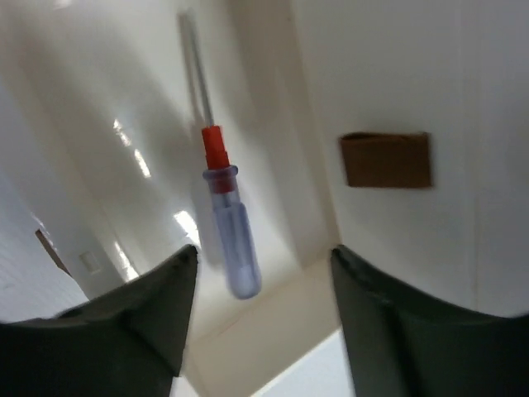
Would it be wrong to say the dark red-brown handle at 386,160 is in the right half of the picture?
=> No.
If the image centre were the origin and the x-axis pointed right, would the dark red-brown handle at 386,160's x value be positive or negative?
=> Positive.
